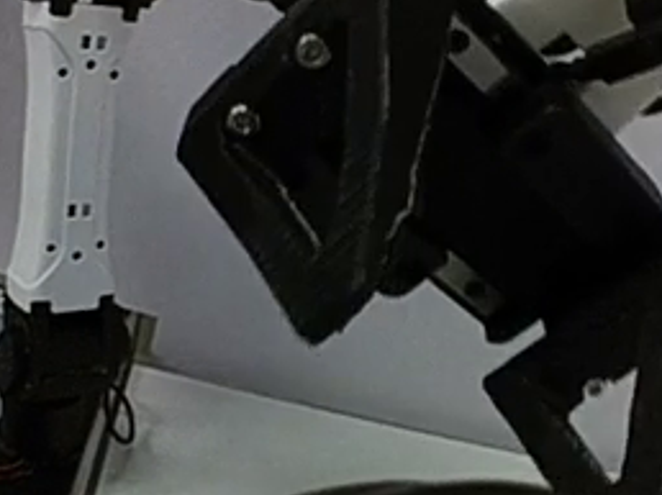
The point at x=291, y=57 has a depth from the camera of 17.5 centimeters.
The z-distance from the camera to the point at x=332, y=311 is 13.4 centimeters.
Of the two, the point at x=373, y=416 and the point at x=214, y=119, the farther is the point at x=373, y=416.
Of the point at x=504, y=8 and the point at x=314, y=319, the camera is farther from the point at x=504, y=8.
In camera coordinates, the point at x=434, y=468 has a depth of 79.1 centimeters.
